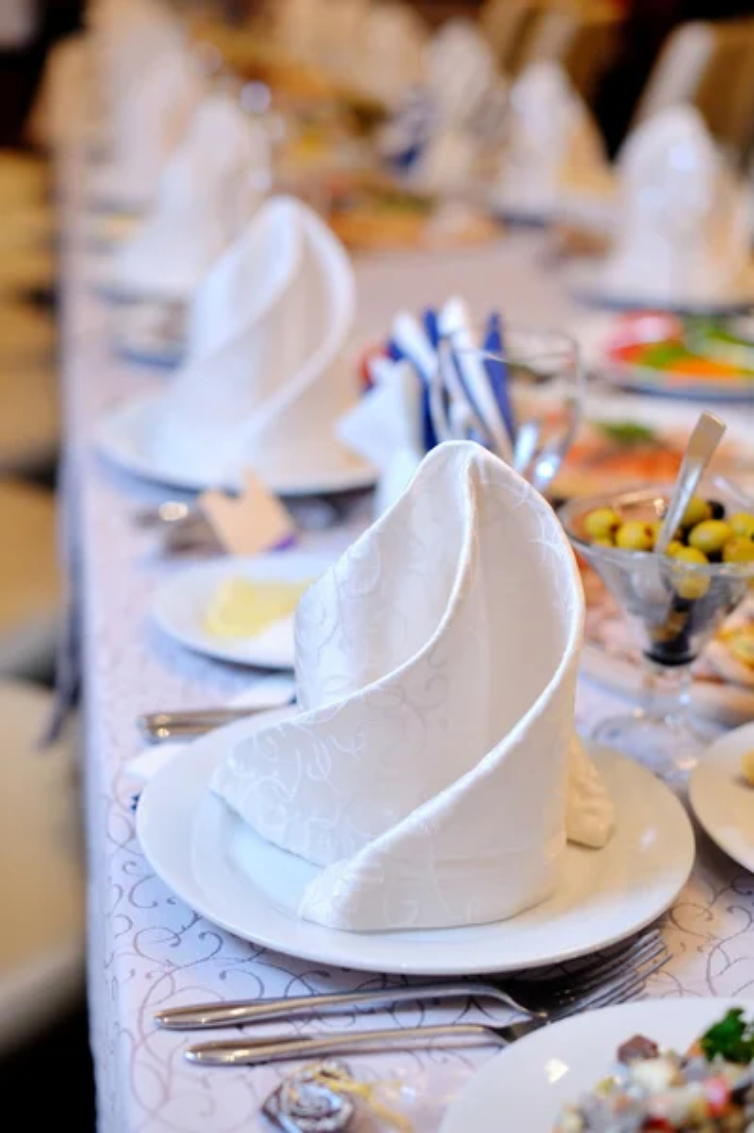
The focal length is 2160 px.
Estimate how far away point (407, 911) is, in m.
0.842
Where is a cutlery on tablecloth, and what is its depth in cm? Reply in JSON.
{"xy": [507, 994], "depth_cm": 84.0}
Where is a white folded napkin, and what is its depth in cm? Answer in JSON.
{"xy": [431, 710], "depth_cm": 85.9}
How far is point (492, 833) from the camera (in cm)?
84.6
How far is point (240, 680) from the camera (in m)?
1.129
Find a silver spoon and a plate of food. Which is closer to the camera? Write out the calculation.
Silver spoon: at (690, 474), depth: about 100.3 cm
Plate of food: at (239, 607), depth: about 118.0 cm
Compare the depths: 100.3 < 118.0
Closer: silver spoon
